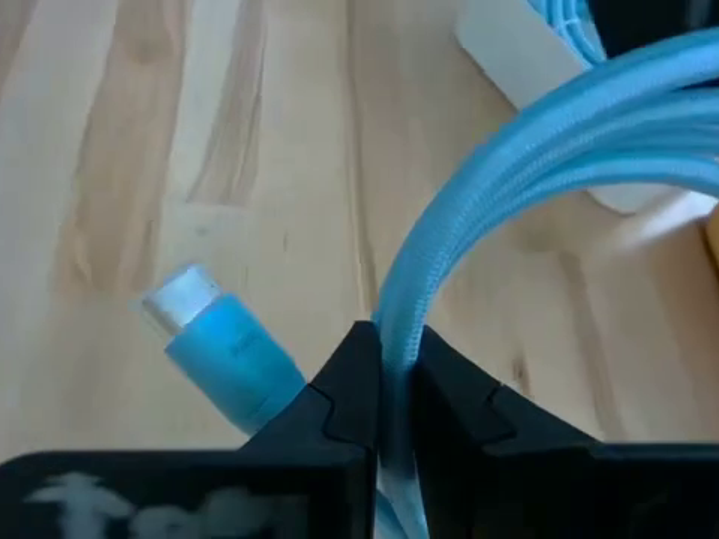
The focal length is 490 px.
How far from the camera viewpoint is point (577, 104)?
83 mm

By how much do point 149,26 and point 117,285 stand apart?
0.557ft

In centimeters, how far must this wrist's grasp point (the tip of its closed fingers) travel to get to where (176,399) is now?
12.9

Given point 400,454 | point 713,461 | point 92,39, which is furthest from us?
point 92,39

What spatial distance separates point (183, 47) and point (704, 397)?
34.4 centimetres

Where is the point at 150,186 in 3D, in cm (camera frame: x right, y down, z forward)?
(-10.4, -4.1, 24.0)

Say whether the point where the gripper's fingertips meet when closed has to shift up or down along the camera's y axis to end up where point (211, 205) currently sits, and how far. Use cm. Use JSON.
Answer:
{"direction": "up", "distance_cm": 5.0}

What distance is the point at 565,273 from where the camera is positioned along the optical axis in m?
0.27

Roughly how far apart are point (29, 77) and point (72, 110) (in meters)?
0.03

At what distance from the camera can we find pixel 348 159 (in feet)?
0.89

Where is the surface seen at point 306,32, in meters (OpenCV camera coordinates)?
(-0.034, -0.152, 0.310)

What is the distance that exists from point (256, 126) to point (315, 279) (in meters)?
0.10

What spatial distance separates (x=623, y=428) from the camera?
0.23m

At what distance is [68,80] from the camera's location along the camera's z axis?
258 mm

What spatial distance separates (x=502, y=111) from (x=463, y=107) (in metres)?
0.03

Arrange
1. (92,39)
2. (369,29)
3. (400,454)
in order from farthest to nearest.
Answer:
(369,29), (92,39), (400,454)

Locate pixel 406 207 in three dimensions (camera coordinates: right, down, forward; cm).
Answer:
(2.6, -3.4, 26.4)

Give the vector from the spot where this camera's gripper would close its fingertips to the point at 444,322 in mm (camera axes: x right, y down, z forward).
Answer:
(32, 7, 128)

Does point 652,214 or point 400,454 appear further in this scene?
point 652,214

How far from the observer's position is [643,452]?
0.04 metres

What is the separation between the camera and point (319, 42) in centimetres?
30.8

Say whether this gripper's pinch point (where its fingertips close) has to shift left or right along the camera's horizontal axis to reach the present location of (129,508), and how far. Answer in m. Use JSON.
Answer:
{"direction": "left", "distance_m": 0.026}

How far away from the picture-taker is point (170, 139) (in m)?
0.25

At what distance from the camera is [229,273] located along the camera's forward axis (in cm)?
22.8

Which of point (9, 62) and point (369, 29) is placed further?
point (369, 29)

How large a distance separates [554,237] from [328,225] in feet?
0.42
